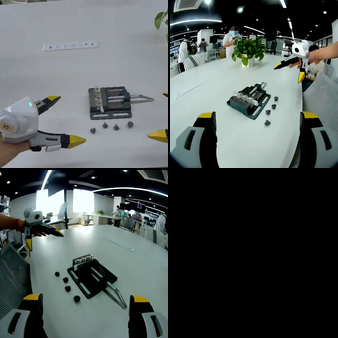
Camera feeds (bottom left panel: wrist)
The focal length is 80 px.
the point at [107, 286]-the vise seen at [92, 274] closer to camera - The point at [107, 286].
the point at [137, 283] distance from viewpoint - 23.7 centimetres.
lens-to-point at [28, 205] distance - 272.8 centimetres.
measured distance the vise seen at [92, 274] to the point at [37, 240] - 59.0 centimetres.
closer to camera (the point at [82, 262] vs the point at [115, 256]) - The point at [82, 262].
